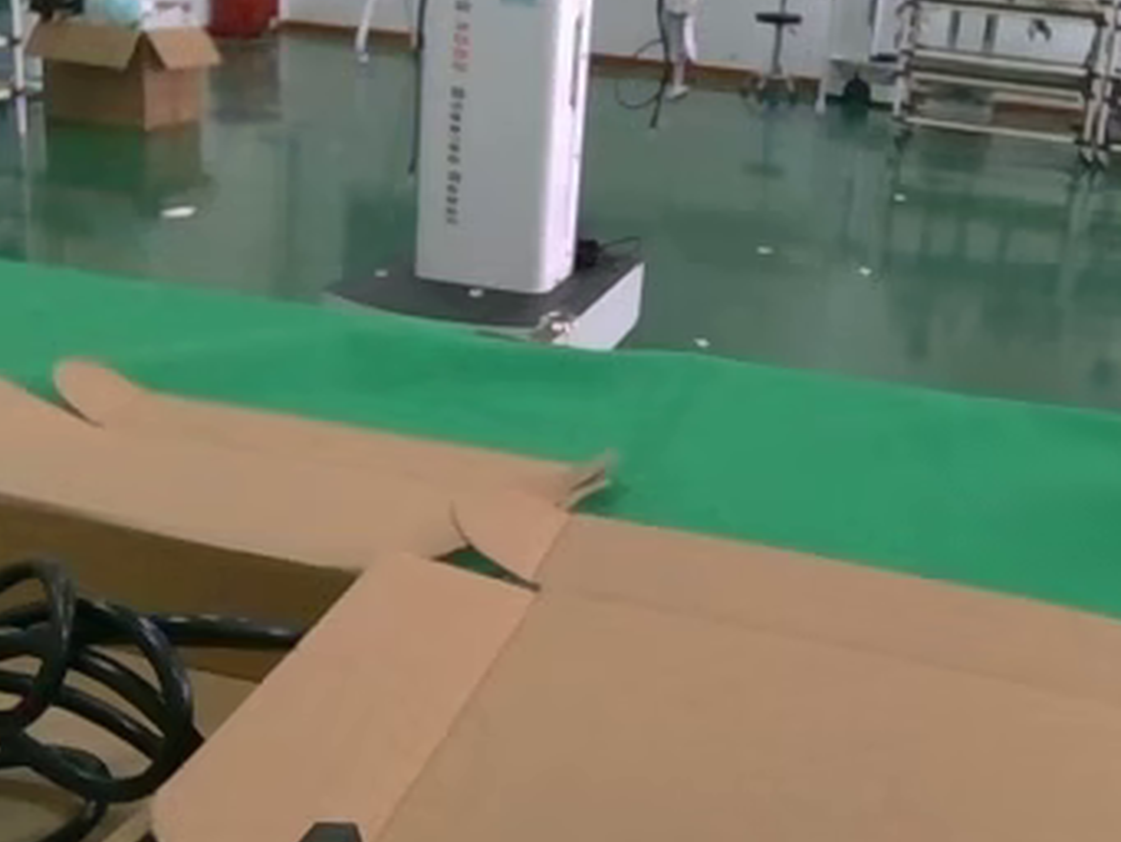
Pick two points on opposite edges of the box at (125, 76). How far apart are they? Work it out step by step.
Actual span ≈ 61.5 cm
Opposite edges: (46, 72), (206, 81)
Span in pixels = √((206 − 46)² + (81 − 72)²) = 160 px
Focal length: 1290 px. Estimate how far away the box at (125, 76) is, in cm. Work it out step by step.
Depth = focal length × actual span / span in pixels = 1290 × 61.5 / 160 = 495.8 cm
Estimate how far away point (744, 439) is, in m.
0.72
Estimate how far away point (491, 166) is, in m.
2.53
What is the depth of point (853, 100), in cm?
646.7
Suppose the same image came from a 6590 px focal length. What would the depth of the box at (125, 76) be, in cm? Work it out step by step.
Depth = focal length × actual span / span in pixels = 6590 × 61.5 / 160 = 2533.0 cm
